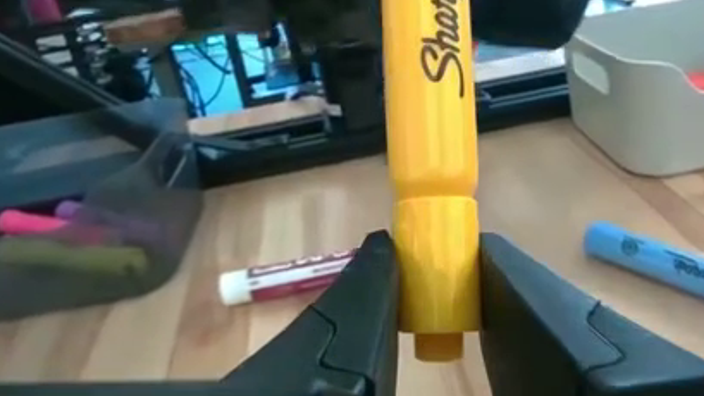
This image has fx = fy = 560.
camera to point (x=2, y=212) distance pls ~0.436 meters.
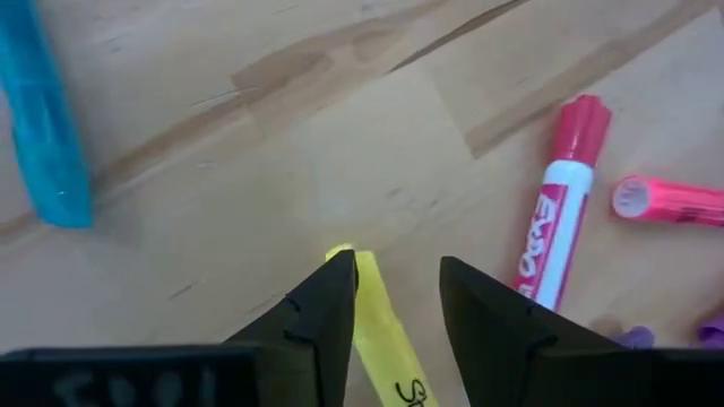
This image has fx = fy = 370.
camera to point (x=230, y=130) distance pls ~0.109 meters.
